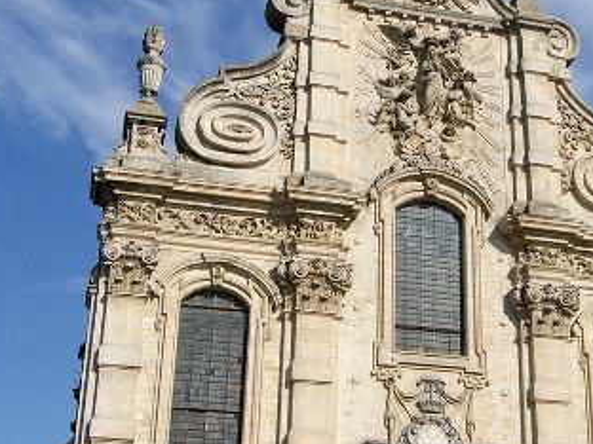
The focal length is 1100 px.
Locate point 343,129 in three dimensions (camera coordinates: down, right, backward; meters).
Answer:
(-1.75, 0.88, -20.80)

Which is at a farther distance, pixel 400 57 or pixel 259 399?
pixel 400 57

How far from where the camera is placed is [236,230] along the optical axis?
1952 centimetres

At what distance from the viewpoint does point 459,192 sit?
20.7 metres

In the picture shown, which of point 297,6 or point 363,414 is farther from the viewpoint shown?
point 297,6

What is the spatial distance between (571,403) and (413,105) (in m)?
6.39

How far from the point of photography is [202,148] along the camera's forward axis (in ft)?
66.6

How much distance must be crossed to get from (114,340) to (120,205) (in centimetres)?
241

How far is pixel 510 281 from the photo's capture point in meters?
20.2

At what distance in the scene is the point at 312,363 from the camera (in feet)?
60.7

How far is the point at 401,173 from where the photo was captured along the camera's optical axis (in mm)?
20483

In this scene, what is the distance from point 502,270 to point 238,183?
16.9 feet

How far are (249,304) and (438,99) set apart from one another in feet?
18.5

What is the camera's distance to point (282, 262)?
19.3m

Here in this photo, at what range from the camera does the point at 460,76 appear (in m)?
21.7

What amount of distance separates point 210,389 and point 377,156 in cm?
548

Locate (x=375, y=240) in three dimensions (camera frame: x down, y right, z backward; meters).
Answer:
(0.33, 1.44, -20.05)

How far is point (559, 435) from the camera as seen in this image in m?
18.8

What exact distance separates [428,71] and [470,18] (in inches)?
74.2

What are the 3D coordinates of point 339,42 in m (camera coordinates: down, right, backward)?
(-3.54, 0.84, -21.58)
